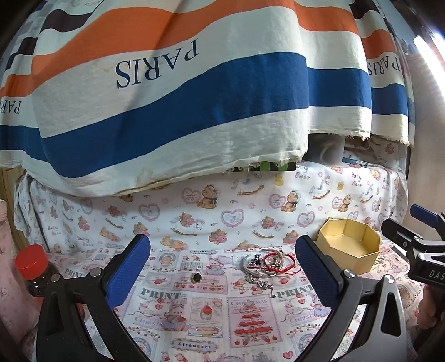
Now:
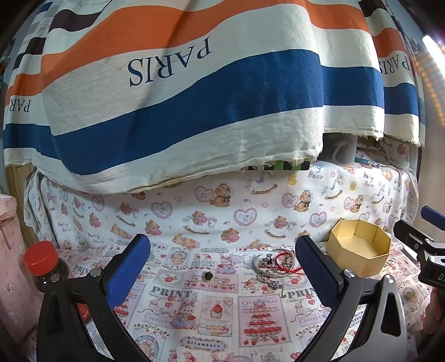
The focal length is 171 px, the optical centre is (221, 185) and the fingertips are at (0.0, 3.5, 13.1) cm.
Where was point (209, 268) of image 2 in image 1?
[197, 269]
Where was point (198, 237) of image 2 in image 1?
[186, 239]
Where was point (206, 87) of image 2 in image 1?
[193, 89]
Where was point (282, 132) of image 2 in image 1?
[267, 133]
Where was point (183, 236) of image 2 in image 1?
[171, 238]
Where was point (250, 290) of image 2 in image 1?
[239, 291]
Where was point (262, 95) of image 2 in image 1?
[248, 98]
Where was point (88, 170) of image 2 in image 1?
[76, 172]
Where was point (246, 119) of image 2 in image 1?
[232, 121]
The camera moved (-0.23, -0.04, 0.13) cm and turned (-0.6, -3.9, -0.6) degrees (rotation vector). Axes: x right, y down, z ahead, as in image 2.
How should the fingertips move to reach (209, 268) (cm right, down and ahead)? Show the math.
In image 1: (197, 269)
Lens distortion: small
Without the rotation = (197, 269) rotated by (0.6, 3.9, 0.6) degrees = (208, 266)
Parallax in y = 266 − 268 = -2 px, too small to triangulate
Depth ≈ 22.9 cm
Right of the camera ≈ -1.8 cm
Down from the camera ≈ 12.0 cm
From the fingertips = (right, down, depth) − fingertips = (-1.8, 12.0, 22.9) − (0.0, 3.5, 13.1) = (-1.8, 8.5, 9.8) cm
Is that point where the fingertips would close? no
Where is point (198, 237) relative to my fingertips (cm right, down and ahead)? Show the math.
In image 1: (186, 239)
Lens distortion: small
Without the rotation = (186, 239) rotated by (0.6, 3.9, 0.6) degrees = (198, 236)
Parallax in y = 236 − 237 = -1 px, too small to triangulate
Depth ≈ 27.4 cm
Right of the camera ≈ -3.7 cm
Down from the camera ≈ 8.6 cm
From the fingertips = (right, down, depth) − fingertips = (-3.7, 8.6, 27.4) − (0.0, 3.5, 13.1) = (-3.7, 5.1, 14.3) cm
Is that point where the fingertips would close? no
